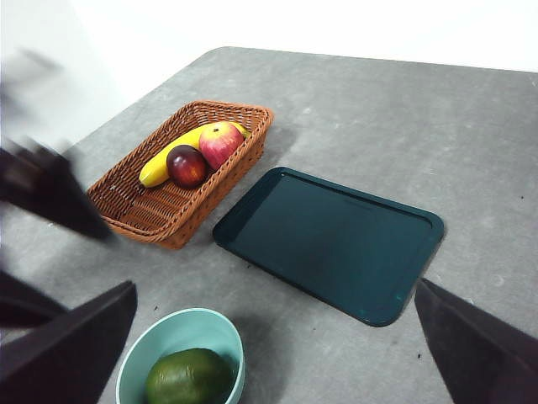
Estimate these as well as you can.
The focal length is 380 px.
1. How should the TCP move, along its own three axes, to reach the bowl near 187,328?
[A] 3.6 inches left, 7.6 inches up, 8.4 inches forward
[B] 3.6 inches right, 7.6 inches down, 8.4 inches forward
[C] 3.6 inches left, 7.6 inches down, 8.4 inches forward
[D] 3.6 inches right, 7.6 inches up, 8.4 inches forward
C
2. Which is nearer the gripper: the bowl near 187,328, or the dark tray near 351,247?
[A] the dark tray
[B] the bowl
B
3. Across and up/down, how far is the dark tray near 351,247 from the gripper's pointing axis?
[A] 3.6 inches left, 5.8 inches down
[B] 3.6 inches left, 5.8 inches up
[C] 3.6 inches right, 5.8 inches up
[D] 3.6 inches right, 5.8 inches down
D
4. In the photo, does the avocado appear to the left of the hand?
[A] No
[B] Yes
B
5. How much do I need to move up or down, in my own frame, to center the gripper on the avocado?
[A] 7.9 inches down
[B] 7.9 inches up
A
